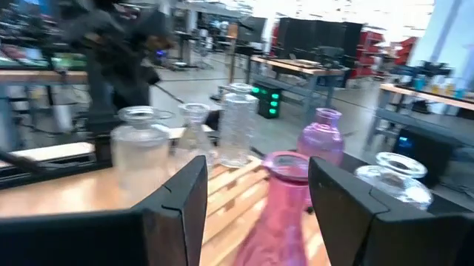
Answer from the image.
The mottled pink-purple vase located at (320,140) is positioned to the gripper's right.
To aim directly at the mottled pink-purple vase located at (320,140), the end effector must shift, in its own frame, down.
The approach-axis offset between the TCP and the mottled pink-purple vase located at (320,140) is 20 cm.
